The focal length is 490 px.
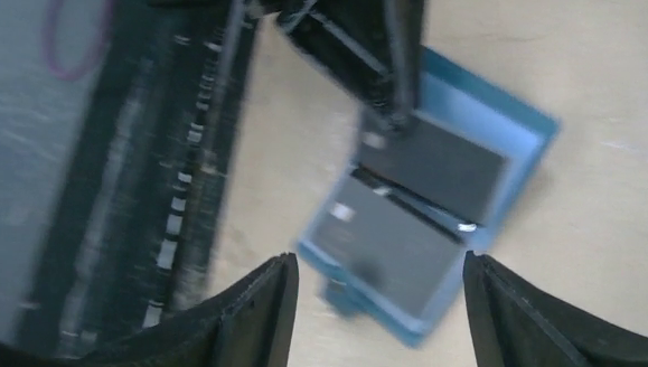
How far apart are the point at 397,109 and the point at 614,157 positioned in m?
0.14

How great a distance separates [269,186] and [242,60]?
111mm

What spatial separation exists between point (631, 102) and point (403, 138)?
0.499 feet

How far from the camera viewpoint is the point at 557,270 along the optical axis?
27.1 centimetres

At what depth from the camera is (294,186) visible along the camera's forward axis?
0.35 meters

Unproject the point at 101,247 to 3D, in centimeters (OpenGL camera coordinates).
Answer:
(-16.2, -4.7, -38.4)

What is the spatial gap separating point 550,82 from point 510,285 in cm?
24.2

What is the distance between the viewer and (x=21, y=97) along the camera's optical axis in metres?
0.46

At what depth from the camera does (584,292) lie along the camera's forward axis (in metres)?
0.26

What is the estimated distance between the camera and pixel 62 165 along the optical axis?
41.9 centimetres

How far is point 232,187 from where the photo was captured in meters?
0.37

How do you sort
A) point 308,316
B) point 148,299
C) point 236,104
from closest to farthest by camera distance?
1. point 308,316
2. point 148,299
3. point 236,104

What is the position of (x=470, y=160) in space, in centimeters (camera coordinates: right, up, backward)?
(7.6, 1.2, -24.4)

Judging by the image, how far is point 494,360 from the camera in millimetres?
106

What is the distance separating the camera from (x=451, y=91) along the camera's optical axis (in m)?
0.26

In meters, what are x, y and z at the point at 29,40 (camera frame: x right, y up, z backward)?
(-0.269, 0.133, -0.477)

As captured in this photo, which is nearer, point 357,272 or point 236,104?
point 357,272

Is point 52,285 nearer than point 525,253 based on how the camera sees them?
No

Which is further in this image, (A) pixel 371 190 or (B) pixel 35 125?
(B) pixel 35 125

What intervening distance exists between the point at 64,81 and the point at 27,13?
10.2 cm

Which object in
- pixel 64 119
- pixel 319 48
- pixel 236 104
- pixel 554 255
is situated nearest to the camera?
pixel 319 48

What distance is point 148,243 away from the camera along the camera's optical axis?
374mm

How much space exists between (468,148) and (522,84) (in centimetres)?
10.1
